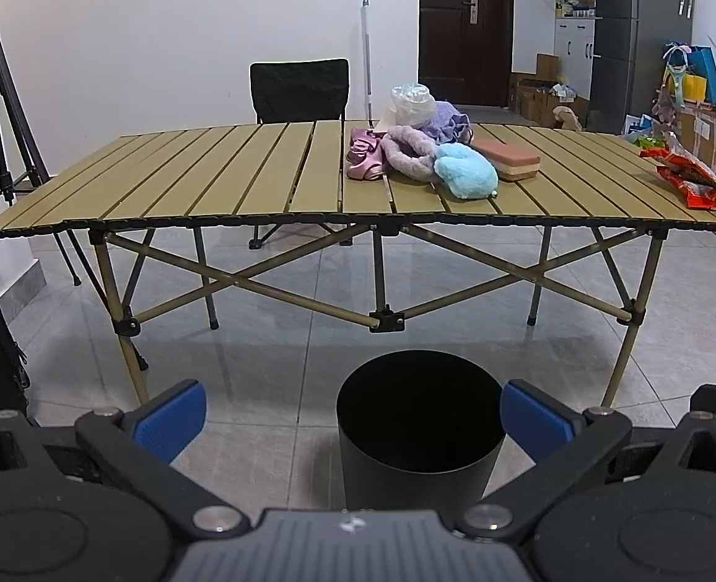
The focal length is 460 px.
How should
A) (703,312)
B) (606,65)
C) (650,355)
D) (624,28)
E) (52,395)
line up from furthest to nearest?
(606,65) → (624,28) → (703,312) → (650,355) → (52,395)

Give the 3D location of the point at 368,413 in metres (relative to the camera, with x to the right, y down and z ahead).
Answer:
(0.015, 0.178, 0.658)

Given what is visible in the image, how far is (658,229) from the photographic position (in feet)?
1.832

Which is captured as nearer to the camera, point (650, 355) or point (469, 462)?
point (469, 462)

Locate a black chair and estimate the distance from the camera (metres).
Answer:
(298, 89), 1.560 metres

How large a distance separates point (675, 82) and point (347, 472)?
2.801m

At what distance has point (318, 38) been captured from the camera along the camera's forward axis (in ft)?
6.159

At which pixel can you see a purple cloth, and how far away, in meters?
(450, 117), 0.592 meters

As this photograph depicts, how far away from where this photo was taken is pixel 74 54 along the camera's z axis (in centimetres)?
182.3

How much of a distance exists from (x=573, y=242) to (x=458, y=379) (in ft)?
3.875

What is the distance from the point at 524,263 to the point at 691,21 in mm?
2474

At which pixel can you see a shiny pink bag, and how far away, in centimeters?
(363,154), 59.0 centimeters

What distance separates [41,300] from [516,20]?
439.6 centimetres

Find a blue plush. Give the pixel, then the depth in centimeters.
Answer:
[466, 170], 51.6 centimeters

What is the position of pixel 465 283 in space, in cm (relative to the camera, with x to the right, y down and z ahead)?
(31.5, -2.1, 133.4)

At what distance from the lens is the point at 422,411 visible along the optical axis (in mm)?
688

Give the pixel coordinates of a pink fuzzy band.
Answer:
(407, 154)

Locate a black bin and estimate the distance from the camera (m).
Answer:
(419, 424), 0.702 m

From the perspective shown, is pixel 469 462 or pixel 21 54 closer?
pixel 469 462

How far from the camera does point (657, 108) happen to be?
7.337ft

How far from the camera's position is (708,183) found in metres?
0.537

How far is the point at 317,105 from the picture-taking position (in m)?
1.589

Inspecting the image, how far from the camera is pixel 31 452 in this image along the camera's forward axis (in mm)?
68
